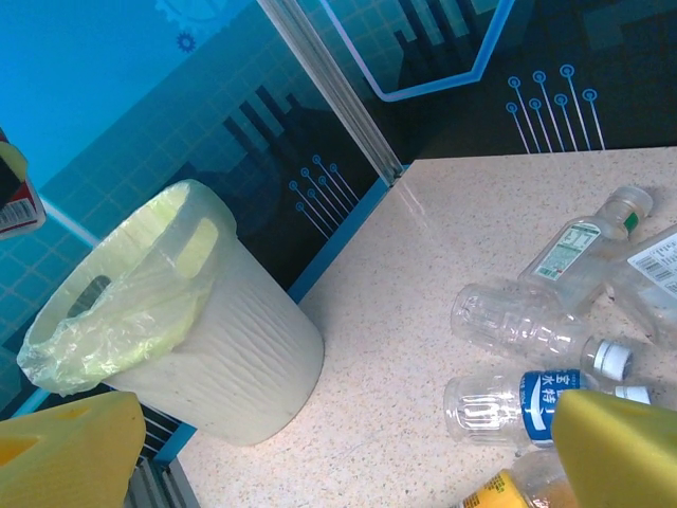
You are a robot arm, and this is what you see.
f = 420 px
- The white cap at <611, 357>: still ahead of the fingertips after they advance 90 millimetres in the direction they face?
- Yep
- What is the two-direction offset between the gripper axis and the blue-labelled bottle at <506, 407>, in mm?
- Right 139 millimetres and down 197 millimetres
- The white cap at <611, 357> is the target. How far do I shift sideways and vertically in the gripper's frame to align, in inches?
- Right 9.0 inches and down 6.2 inches
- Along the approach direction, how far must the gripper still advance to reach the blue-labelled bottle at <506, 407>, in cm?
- 19.0 centimetres
